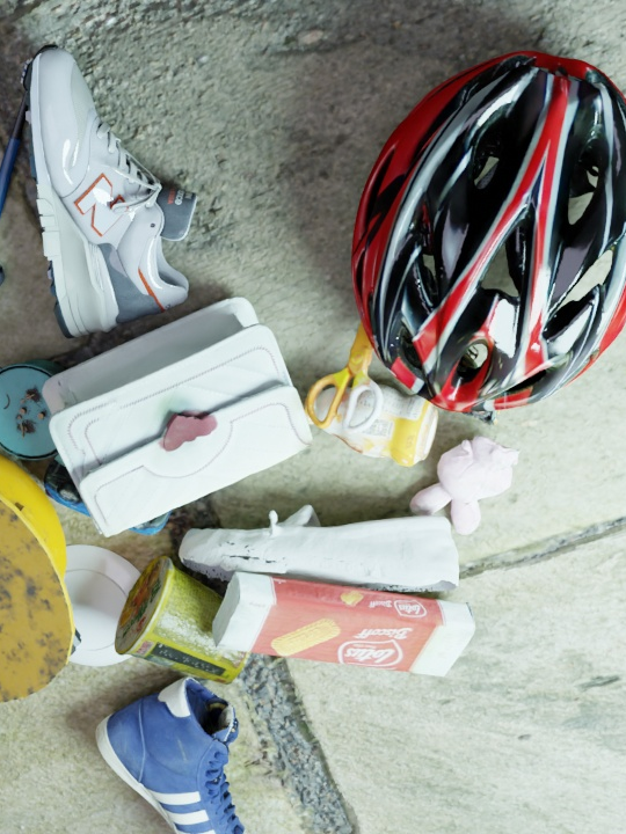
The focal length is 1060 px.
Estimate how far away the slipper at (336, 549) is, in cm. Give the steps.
Edges: (181, 540), (459, 560)
Physical size across the view ≈ 24.7 cm
Apparent size = sqrt((459 - 181)^2 + (560 - 540)^2) = 279 px
Depth = focal length * physical size / apparent size = 1060 * 24.7 / 279 = 93.8 cm
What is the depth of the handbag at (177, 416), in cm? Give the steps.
Edges: (60, 461), (284, 360)
Physical size across the view ≈ 20.5 cm
Apparent size = sqrt((284 - 60)^2 + (461 - 360)^2) = 246 px
Depth = focal length * physical size / apparent size = 1060 * 20.5 / 246 = 88.3 cm
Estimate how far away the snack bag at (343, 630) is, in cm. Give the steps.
Edges: (220, 607), (470, 640)
Physical size across the view ≈ 22.4 cm
Apparent size = sqrt((470 - 220)^2 + (640 - 607)^2) = 252 px
Depth = focal length * physical size / apparent size = 1060 * 22.4 / 252 = 94.2 cm
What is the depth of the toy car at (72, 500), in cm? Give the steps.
Edges: (45, 474), (163, 528)
Physical size across the view ≈ 11.9 cm
Apparent size = sqrt((163 - 45)^2 + (528 - 474)^2) = 130 px
Depth = focal length * physical size / apparent size = 1060 * 11.9 / 130 = 97.0 cm
